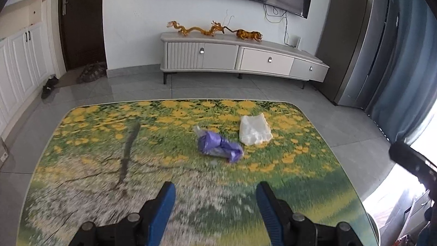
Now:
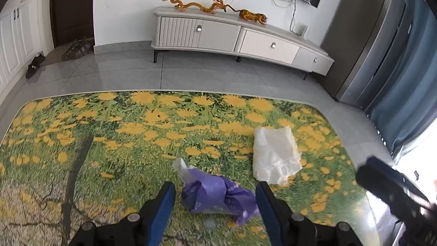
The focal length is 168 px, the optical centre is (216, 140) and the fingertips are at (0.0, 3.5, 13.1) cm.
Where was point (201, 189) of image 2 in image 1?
[208, 137]
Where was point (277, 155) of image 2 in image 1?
[255, 129]
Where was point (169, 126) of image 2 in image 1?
[188, 118]
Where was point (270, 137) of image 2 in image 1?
[250, 120]
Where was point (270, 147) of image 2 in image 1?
[250, 125]
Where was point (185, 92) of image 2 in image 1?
[196, 100]
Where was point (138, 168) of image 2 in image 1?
[172, 138]
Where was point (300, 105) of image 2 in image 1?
[278, 103]
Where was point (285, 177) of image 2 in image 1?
[260, 141]
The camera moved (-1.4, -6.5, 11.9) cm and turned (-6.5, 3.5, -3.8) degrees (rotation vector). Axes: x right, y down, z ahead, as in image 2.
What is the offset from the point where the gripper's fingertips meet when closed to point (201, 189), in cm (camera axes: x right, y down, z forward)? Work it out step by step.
Same point in image 1: (208, 137)
Lens distortion: small
Without the rotation = (208, 137) rotated by (6.5, -3.5, 3.8) degrees = (198, 117)
Shift in y = 117 - 189 = -72 px
Pixels from centre = 117 - 140 = -23 px
Depth = (focal length · move down - pixels from centre · move ahead) / shift = (168 · (-6.5) - (-23) · 11.9) / (-72) = (-1092 - (-273.7)) / (-72) = -818.3 / (-72) = 11.4 cm
Right of the camera = (x - centre x) · depth / focal length = (201 - 216) · 11.4 / 168 = -1.0 cm
Down from the camera = (y - centre y) · depth / focal length = (189 - 140) · 11.4 / 168 = 3.3 cm
From the fingertips = (right, down, depth) - fingertips = (-1.0, 3.3, 11.4) - (0.0, 3.5, 13.1) = (-1.0, -0.2, -1.7) cm
Would closing now pinch that exact spot? yes
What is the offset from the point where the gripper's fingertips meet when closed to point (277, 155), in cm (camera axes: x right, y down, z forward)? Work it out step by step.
Same point in image 1: (255, 129)
Lens distortion: small
Without the rotation = (255, 129) rotated by (6.5, -3.5, 3.8) degrees = (246, 112)
Shift in y = 112 - 155 = -43 px
Pixels from centre = 112 - 140 = -28 px
Depth = (focal length · move down - pixels from centre · move ahead) / shift = (168 · (-6.5) - (-28) · 11.9) / (-43) = (-1092 - (-333.2)) / (-43) = -758.8 / (-43) = 17.6 cm
Right of the camera ≈ 6.8 cm
Down from the camera ≈ 1.7 cm
From the fingertips = (right, down, depth) - fingertips = (6.8, 1.7, 17.6) - (0.0, 3.5, 13.1) = (6.8, -1.8, 4.5) cm
Would closing now pinch that exact spot? no
